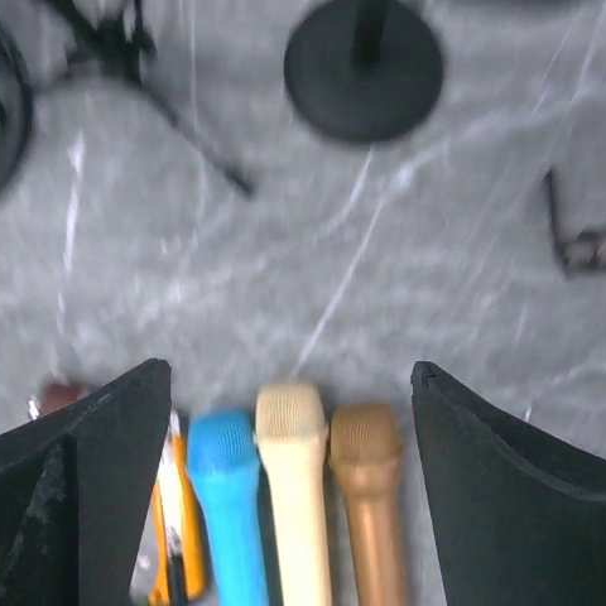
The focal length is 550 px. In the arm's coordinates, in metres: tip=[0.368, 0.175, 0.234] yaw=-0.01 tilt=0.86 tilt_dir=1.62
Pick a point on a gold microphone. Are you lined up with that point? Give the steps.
Gold microphone: at (364, 438)
Going straight down, the gripper lands at: (323, 322)
Error right in the image ~ 0.028 m
Error up in the image ~ -0.070 m
Image right, in the arm's axes = (cos(yaw), sin(yaw)) = (cos(-0.01), sin(-0.01)) = (1.000, -0.010)
Image up, in the arm's axes = (-sin(yaw), cos(yaw)) = (0.010, 1.000)
Move = error right * image right + error up * image up = 0.028 * (1.000, -0.010) + (-0.070) * (0.010, 1.000) = (0.027, -0.070) m
New position = tip + move = (0.368, 0.175) + (0.027, -0.070) = (0.395, 0.105) m
Length of the move = sqrt(0.027**2 + (-0.070)**2) = 0.075 m
Lined up (within 0.02 m)? 0.075 >= 0.02, so no
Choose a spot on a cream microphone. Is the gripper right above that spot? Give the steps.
Cream microphone: at (289, 415)
Going straight down, the gripper lands at: (323, 322)
Error right in the image ~ -0.019 m
Error up in the image ~ -0.056 m
Image right, in the arm's axes = (cos(yaw), sin(yaw)) = (cos(-0.01), sin(-0.01)) = (1.000, -0.010)
Image up, in the arm's axes = (-sin(yaw), cos(yaw)) = (0.010, 1.000)
Move = error right * image right + error up * image up = -0.019 * (1.000, -0.010) + (-0.056) * (0.010, 1.000) = (-0.020, -0.056) m
New position = tip + move = (0.368, 0.175) + (-0.020, -0.056) = (0.348, 0.119) m
Length of the move = sqrt((-0.020)**2 + (-0.056)**2) = 0.059 m
Lined up (within 0.02 m)? 0.059 >= 0.02, so no
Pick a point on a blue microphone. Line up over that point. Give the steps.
Blue microphone: at (222, 453)
Going straight down, the gripper lands at: (323, 322)
Error right in the image ~ -0.061 m
Error up in the image ~ -0.081 m
Image right, in the arm's axes = (cos(yaw), sin(yaw)) = (cos(-0.01), sin(-0.01)) = (1.000, -0.010)
Image up, in the arm's axes = (-sin(yaw), cos(yaw)) = (0.010, 1.000)
Move = error right * image right + error up * image up = -0.061 * (1.000, -0.010) + (-0.081) * (0.010, 1.000) = (-0.062, -0.080) m
New position = tip + move = (0.368, 0.175) + (-0.062, -0.080) = (0.306, 0.095) m
Length of the move = sqrt((-0.062)**2 + (-0.080)**2) = 0.101 m
Lined up to begin with (within 0.02 m)? 0.101 >= 0.02, so no
